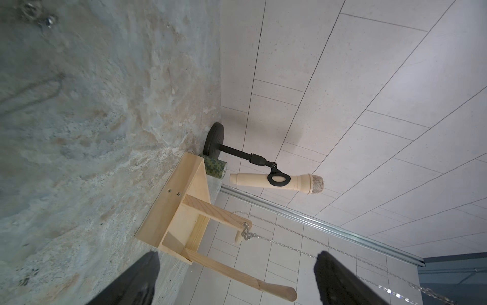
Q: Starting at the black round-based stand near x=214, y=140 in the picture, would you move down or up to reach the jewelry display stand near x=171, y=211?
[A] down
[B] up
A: [A]
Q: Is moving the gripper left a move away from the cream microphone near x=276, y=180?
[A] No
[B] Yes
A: [B]
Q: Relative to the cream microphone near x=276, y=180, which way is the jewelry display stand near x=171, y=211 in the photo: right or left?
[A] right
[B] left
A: [B]
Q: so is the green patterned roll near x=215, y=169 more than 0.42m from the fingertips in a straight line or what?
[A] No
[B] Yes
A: [A]
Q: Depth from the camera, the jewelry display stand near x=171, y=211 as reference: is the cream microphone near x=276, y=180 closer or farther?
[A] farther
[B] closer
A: [A]
